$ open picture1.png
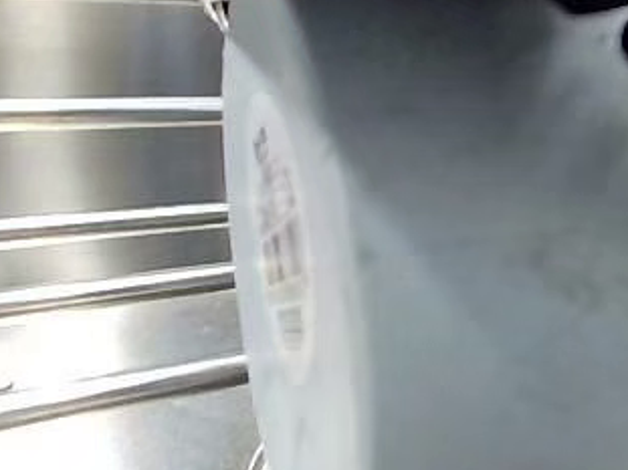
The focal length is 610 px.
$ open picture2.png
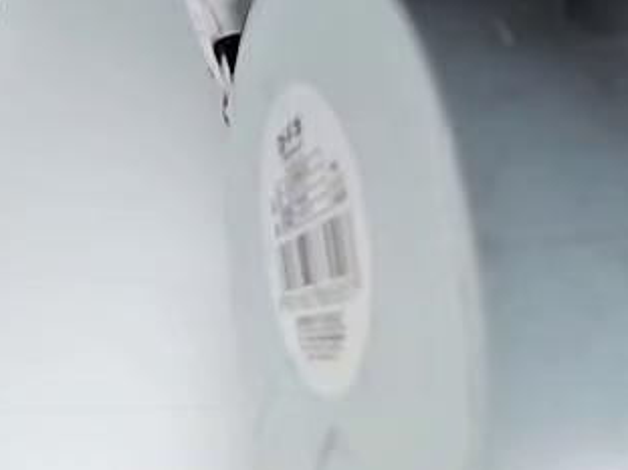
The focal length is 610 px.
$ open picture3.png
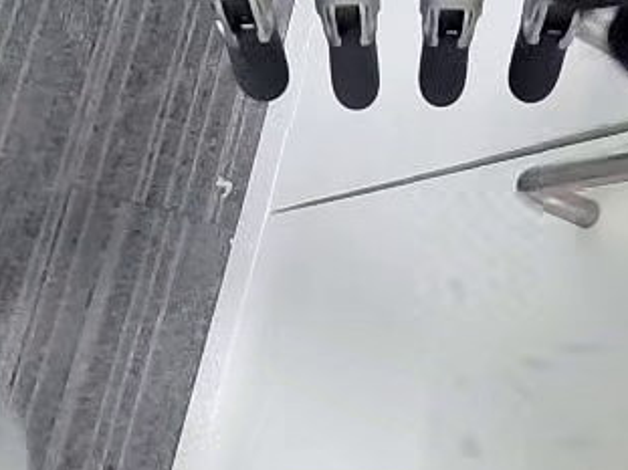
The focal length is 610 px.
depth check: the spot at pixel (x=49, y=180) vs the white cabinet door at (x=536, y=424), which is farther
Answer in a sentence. When the spot at pixel (x=49, y=180) and the white cabinet door at (x=536, y=424) are compared by camera distance, the farther is the spot at pixel (x=49, y=180).
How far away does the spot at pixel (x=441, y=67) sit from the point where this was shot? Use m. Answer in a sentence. The z-distance from the camera to the spot at pixel (x=441, y=67) is 0.147 metres.
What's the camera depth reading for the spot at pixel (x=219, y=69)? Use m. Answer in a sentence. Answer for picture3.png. Looking through the camera, the spot at pixel (x=219, y=69) is about 0.631 metres away.
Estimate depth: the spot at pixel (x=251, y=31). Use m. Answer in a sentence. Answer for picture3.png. Looking through the camera, the spot at pixel (x=251, y=31) is about 0.140 metres away.
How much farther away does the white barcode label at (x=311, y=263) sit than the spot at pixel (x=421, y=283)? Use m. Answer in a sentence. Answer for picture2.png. Compared with the spot at pixel (x=421, y=283), the white barcode label at (x=311, y=263) is farther from the lens by 0.024 metres.
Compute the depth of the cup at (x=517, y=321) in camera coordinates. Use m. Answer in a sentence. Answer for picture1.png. The distance between the lens and the cup at (x=517, y=321) is 0.065 metres.
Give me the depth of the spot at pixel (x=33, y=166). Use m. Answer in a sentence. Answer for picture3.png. The camera sees the spot at pixel (x=33, y=166) at a depth of 0.586 metres.
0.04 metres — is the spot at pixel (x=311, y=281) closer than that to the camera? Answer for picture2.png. no
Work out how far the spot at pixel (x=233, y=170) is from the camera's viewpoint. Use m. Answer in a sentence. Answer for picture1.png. The distance between the camera and the spot at pixel (x=233, y=170) comes out to 0.112 metres.
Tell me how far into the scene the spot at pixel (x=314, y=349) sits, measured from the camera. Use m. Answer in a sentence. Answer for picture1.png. The distance from the camera to the spot at pixel (x=314, y=349) is 0.081 metres.
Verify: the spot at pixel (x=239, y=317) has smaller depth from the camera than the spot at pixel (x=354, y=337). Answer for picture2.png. no
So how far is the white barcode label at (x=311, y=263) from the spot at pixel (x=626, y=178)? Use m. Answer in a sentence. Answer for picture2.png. From the white barcode label at (x=311, y=263) to the spot at pixel (x=626, y=178) it is 0.044 metres.
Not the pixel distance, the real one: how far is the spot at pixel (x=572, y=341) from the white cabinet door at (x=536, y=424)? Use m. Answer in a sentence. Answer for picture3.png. The distance separating the spot at pixel (x=572, y=341) and the white cabinet door at (x=536, y=424) is roughly 0.027 metres.
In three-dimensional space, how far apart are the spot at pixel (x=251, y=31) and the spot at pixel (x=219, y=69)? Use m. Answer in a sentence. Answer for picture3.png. The spot at pixel (x=251, y=31) and the spot at pixel (x=219, y=69) sit about 0.512 metres from each other.
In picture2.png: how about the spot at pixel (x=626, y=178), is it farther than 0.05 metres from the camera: yes
